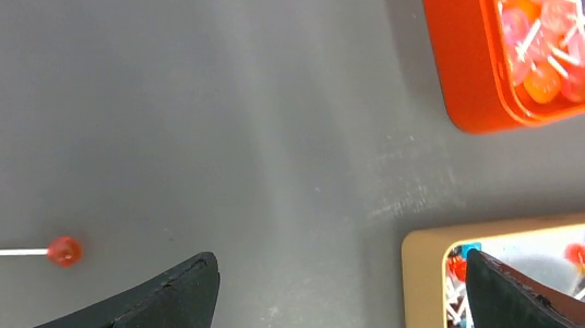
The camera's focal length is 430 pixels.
**Question:** Approach-axis distance from fingertips to the gold tin located at 422,327, please. Roughly is fine.
**Answer:** 2 cm.

**Question:** Based on this wrist cam shot, is the gold tin located at 422,327 left of where the TCP is now?
[A] No
[B] Yes
**Answer:** A

